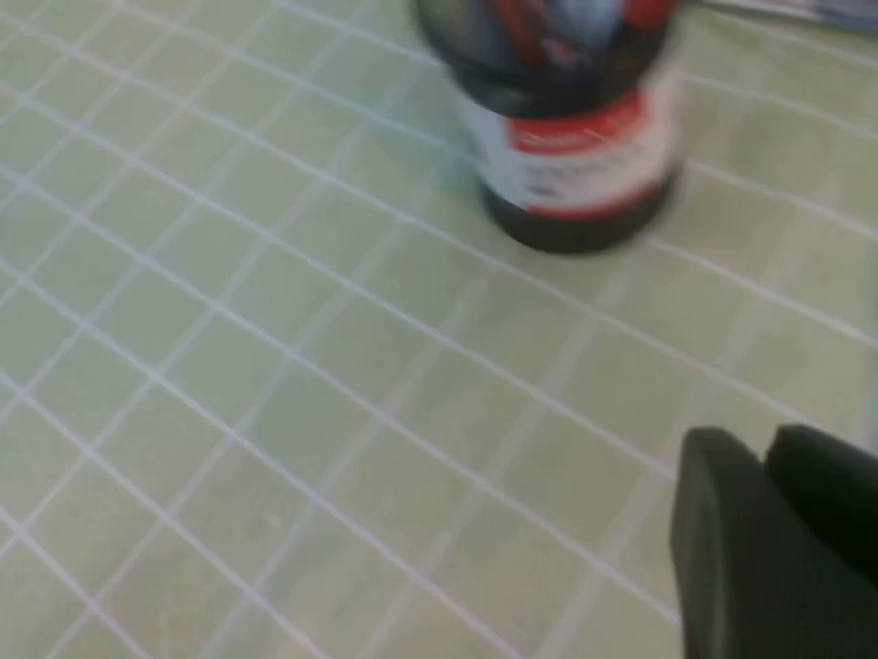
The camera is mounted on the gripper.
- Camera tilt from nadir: 30 deg
